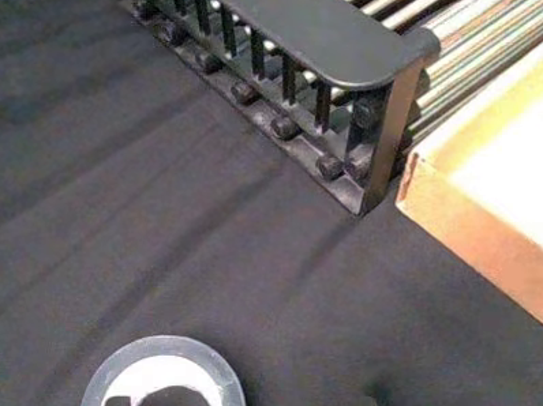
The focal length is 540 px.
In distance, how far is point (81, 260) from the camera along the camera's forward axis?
0.24m

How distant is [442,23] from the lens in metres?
0.20

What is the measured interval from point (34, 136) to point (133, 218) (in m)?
0.08

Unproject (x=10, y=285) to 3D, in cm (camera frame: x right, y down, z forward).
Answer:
(-11.9, 3.7, 23.2)

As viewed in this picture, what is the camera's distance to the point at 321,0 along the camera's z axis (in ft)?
0.63

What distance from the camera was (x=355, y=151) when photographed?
0.22m

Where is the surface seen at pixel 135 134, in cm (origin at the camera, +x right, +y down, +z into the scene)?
(-7.1, -3.6, 28.0)

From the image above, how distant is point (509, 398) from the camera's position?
19.6 cm

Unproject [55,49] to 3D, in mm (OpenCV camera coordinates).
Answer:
(-131, -93, 323)

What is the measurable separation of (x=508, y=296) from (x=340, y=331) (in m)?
0.07

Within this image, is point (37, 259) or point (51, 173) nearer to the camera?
point (37, 259)

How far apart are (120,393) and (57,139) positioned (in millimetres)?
153

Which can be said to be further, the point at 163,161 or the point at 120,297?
the point at 163,161

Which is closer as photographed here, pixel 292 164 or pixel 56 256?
pixel 56 256

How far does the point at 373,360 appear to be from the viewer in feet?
0.68

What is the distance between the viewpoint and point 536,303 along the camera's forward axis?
210mm

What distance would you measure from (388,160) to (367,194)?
0.060 ft

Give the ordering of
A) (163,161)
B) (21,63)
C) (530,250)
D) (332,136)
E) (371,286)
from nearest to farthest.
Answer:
(530,250)
(371,286)
(332,136)
(163,161)
(21,63)

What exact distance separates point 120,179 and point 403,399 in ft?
0.54

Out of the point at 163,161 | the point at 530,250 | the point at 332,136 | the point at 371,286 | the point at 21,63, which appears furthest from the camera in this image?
the point at 21,63

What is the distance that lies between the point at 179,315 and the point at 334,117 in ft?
0.38

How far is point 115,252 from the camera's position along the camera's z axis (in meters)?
0.24

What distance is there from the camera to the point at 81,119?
289 millimetres
